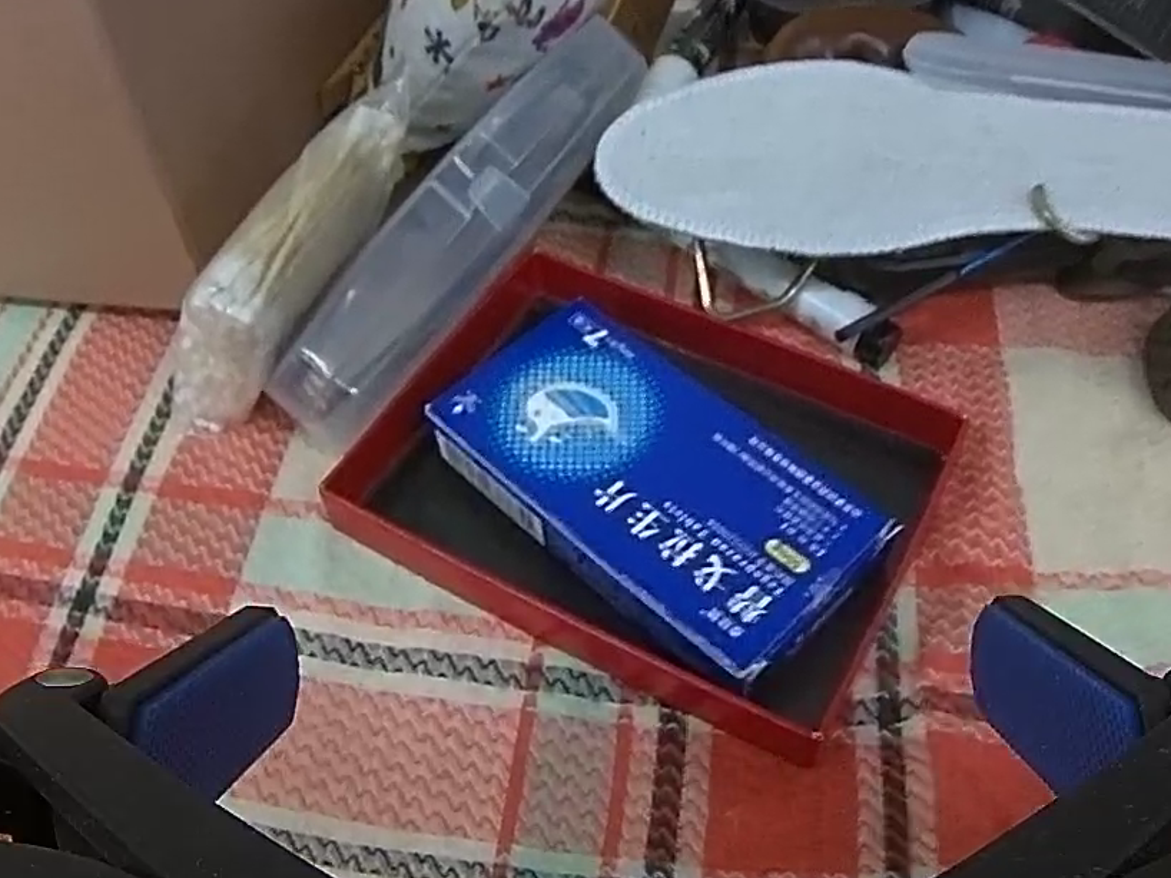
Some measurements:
How far is the cardboard box @ <26, 46> from me, looking through this camera, in centimetres? Answer in JSON.
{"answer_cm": 23}
Judging by the image, how wide do you think the shallow red tray is, in centimetres? Answer in JSON.
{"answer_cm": 14}
Checking: how far is the blue medicine box @ <703, 524> from the cardboard box @ <26, 46>, in centimetres? Answer in JSON.
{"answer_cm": 21}
Which is further into the scene, the blue medicine box @ <703, 524> or the white felt insole? Answer in JSON.
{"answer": "white felt insole"}
